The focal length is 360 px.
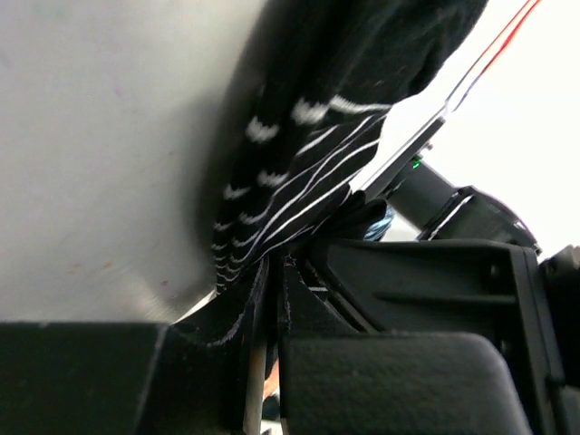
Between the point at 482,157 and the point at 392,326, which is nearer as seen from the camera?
the point at 392,326

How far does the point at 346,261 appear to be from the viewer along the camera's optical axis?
145mm

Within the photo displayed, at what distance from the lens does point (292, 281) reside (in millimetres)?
110

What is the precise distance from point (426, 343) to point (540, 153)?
0.667 meters

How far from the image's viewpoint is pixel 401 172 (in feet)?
1.236

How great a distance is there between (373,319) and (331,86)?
91 millimetres

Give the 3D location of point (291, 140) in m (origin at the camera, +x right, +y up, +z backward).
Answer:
(0.001, 0.017, -0.074)

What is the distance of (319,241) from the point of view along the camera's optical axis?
0.153 metres

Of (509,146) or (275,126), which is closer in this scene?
(275,126)

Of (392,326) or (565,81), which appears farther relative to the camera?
(565,81)

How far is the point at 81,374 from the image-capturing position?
31 mm

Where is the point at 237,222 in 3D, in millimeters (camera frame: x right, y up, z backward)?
(-13, -1, -94)

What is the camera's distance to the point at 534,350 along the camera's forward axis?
0.108 m

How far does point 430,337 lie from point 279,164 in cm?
5.3

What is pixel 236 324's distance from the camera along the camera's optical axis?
0.255 feet

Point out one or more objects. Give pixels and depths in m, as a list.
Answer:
- black striped sock (308, 173): 0.107 m

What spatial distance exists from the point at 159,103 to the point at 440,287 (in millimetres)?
125

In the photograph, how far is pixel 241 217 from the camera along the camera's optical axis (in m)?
0.092
